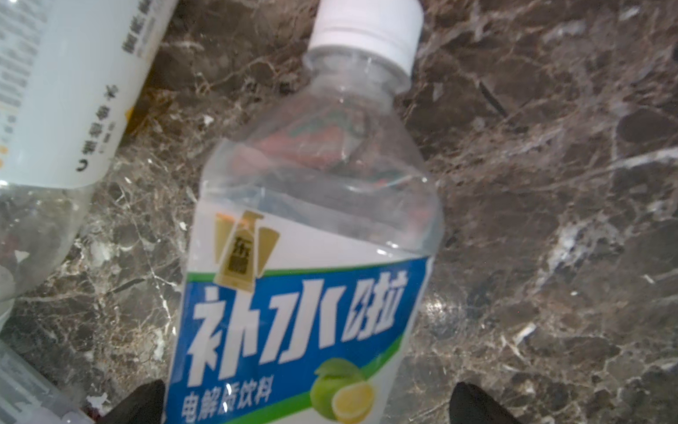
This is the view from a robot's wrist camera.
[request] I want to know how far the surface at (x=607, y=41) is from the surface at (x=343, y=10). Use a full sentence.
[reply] Between the surface at (x=607, y=41) and the surface at (x=343, y=10), the distance is 10.3cm.
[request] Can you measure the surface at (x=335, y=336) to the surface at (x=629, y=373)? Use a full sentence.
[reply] Taking depth into account, the surface at (x=335, y=336) and the surface at (x=629, y=373) are 15.2cm apart.
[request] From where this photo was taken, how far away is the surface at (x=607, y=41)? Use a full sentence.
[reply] The surface at (x=607, y=41) lies at roughly 12.5cm from the camera.
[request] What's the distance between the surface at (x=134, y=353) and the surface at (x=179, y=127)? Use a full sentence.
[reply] From the surface at (x=134, y=353) to the surface at (x=179, y=127) it is 10.5cm.
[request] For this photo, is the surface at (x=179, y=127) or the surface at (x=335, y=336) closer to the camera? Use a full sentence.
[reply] Between the surface at (x=179, y=127) and the surface at (x=335, y=336), the one more in the foreground is the surface at (x=335, y=336).
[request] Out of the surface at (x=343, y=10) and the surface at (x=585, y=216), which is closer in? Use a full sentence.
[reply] Weighing the surface at (x=343, y=10) against the surface at (x=585, y=216) for camera distance, the nearer is the surface at (x=343, y=10).
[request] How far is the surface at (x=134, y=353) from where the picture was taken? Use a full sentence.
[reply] Measured from the camera, the surface at (x=134, y=353) is 13.2cm away.
